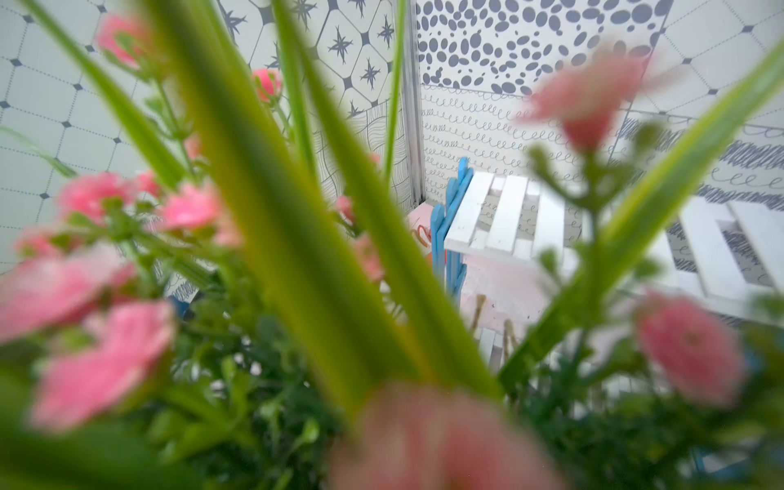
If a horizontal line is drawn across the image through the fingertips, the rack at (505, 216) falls above it.
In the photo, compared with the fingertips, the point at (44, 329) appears higher.
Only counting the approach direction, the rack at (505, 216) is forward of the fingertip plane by 14.8 cm.
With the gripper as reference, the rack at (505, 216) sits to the right.
